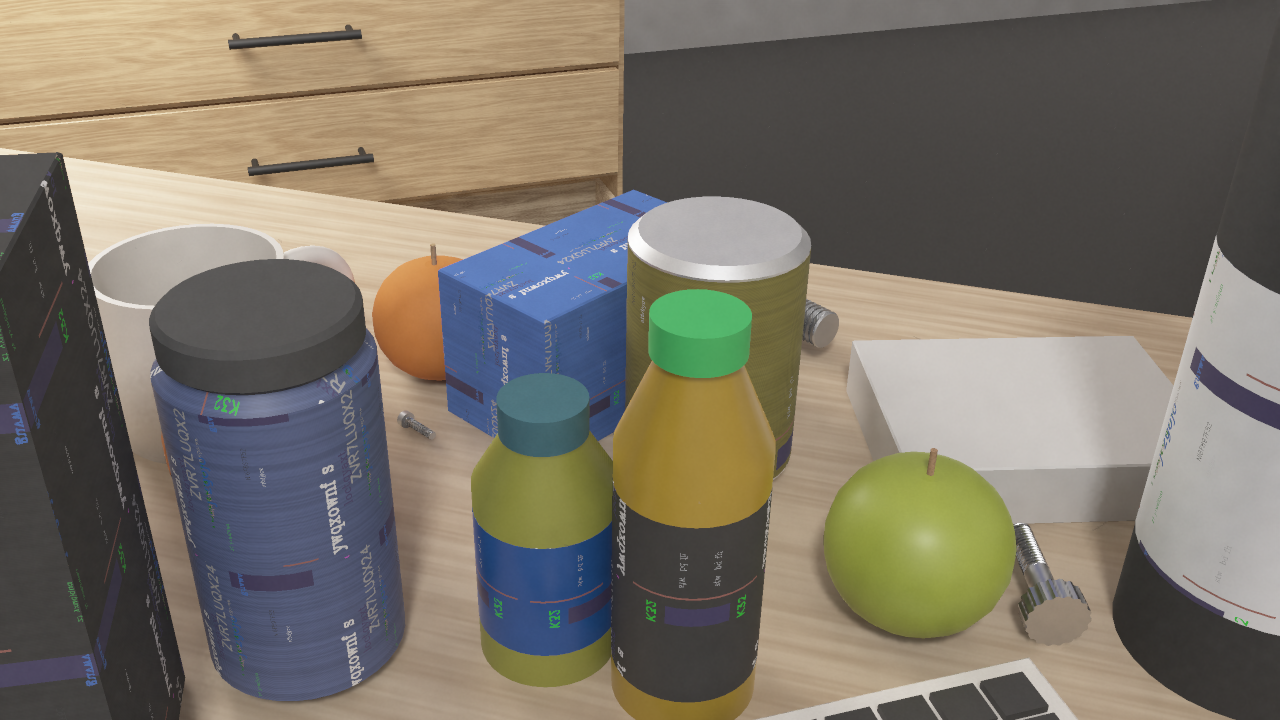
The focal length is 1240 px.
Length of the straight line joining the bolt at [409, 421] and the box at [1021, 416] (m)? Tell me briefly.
Somewhere around 0.271 meters.
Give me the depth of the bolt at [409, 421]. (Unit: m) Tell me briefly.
0.564 meters, roughly.
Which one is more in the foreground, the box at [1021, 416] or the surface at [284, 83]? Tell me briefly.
The box at [1021, 416] is closer to the camera.
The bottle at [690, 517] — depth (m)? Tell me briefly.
0.369 meters from the camera.
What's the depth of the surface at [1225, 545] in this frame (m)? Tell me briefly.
0.401 meters.
